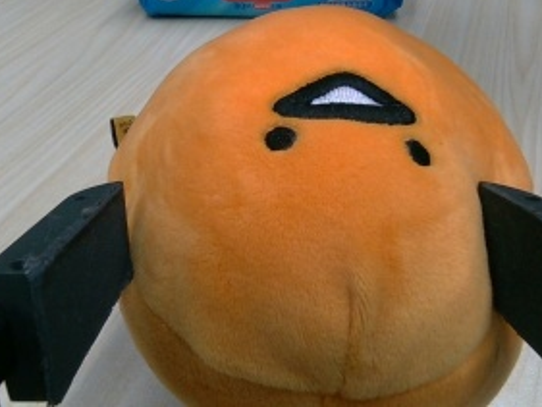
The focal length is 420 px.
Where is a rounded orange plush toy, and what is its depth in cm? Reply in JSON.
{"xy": [315, 141], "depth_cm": 7.8}
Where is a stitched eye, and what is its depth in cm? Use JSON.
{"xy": [417, 151], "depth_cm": 8.2}
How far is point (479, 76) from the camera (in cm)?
26.5
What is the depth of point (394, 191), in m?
0.075
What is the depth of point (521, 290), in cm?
7.7
